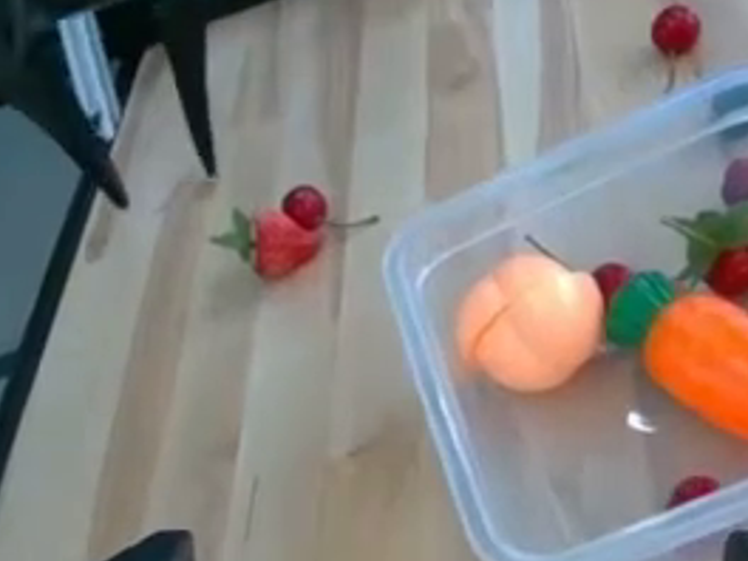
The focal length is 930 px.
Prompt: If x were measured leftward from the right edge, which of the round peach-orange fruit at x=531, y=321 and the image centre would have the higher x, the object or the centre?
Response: the centre

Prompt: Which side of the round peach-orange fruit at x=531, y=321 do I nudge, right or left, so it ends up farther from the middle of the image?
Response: left

